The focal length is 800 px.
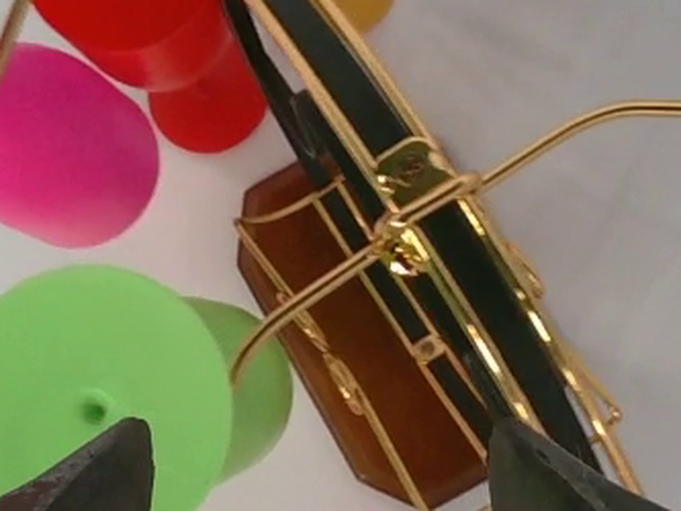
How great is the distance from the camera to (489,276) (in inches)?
7.58

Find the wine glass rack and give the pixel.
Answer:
[346,348]

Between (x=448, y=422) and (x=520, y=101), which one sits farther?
(x=520, y=101)

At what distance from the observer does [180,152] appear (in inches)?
19.54

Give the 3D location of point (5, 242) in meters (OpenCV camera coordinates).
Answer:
(-0.207, -0.008, 0.493)

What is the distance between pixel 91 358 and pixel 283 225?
27.8 centimetres

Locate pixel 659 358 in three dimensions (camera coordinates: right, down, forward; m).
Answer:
(0.188, 0.061, 0.469)

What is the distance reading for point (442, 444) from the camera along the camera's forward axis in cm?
45.4

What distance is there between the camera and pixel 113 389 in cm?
20.6

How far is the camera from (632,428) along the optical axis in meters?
0.47

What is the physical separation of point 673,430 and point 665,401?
0.057 ft

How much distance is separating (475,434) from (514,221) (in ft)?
0.42

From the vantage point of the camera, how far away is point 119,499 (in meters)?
0.12

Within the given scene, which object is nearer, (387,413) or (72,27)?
(72,27)

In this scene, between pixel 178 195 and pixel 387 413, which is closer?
pixel 387 413

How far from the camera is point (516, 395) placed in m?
0.19

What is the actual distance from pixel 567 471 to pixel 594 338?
0.38m

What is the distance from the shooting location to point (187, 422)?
0.20 meters
